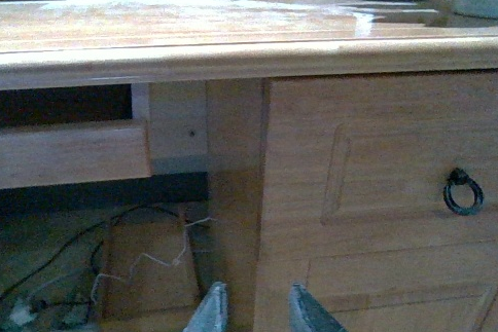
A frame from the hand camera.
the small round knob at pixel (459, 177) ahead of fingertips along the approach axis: 11.3 in
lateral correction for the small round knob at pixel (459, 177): right
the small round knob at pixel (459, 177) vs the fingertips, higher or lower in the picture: higher
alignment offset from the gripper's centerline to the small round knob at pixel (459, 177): 8.9 in to the right; 4.1 in down
